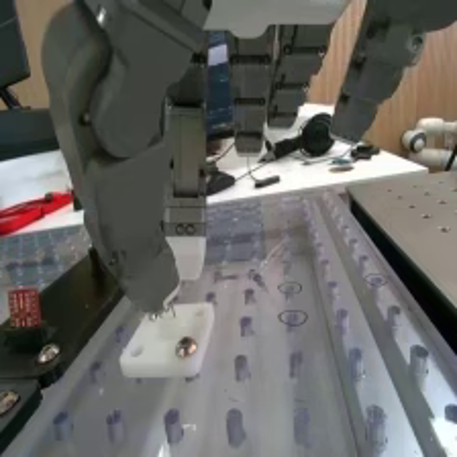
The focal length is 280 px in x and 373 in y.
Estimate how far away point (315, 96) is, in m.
2.234
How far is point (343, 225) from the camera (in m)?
0.231
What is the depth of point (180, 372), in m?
0.123
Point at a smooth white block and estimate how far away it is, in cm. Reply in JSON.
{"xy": [151, 353], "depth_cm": 12.9}
